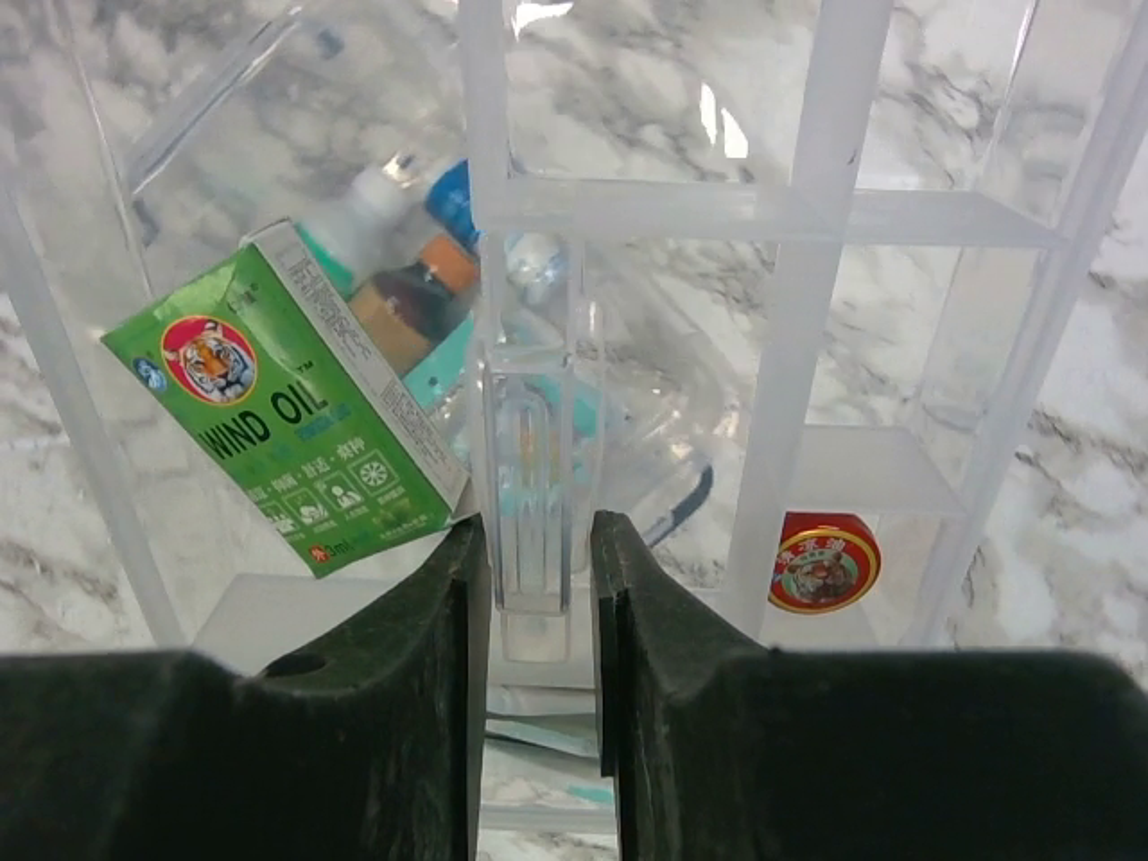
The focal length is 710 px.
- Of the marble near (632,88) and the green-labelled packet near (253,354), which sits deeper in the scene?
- the marble
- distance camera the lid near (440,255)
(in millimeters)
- 332mm
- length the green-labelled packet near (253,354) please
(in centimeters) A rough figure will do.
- 5cm
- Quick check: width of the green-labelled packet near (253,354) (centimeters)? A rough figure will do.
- 3cm
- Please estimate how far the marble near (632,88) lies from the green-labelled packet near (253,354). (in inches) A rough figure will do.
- 12in
